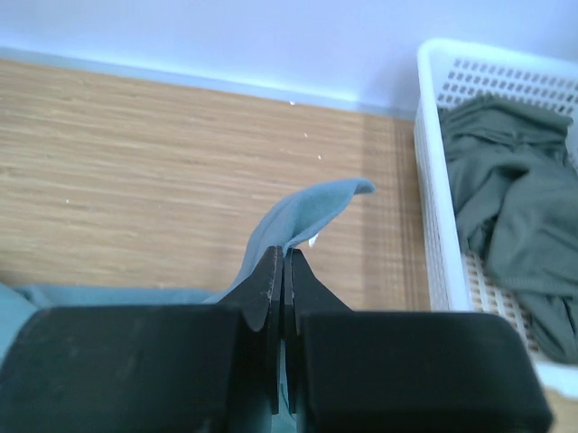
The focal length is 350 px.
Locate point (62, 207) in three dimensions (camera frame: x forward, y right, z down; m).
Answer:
(0.334, -0.217, -0.008)

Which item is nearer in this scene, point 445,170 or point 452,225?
point 452,225

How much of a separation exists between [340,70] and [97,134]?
301 mm

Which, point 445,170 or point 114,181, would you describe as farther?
point 114,181

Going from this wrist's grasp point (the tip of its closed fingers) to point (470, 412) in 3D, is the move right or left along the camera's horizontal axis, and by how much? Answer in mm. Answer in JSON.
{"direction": "right", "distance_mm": 18}

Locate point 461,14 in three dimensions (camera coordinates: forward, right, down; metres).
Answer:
(0.383, 0.187, -0.220)

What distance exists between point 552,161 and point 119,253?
0.481 m

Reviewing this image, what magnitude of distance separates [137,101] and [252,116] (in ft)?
0.449

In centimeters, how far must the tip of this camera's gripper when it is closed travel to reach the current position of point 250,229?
20.4

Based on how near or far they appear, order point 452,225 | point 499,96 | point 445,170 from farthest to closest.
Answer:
point 499,96 > point 445,170 > point 452,225

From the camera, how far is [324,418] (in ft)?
0.098

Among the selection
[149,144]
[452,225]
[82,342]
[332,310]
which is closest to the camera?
[82,342]

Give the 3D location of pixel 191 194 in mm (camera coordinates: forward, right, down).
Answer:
(361, -102, -22)

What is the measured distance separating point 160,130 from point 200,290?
0.651ft

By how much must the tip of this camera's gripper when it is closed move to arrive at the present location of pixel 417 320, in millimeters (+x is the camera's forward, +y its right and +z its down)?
(-115, 15, -8)

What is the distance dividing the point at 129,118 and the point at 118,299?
0.214 m

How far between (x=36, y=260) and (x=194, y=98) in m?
0.244

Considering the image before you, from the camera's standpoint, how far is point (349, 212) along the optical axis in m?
0.377

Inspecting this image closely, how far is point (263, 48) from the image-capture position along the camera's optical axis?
0.432 meters

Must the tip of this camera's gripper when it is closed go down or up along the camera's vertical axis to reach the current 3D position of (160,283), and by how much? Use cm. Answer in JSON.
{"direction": "down", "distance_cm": 4.2}

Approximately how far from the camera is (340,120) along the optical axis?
0.448m

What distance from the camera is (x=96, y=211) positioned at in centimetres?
33.7

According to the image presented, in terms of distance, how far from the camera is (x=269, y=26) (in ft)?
1.338

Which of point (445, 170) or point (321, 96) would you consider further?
point (321, 96)

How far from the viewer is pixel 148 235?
332 mm

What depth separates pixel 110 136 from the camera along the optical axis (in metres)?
0.386

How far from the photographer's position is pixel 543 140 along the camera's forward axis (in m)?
0.429
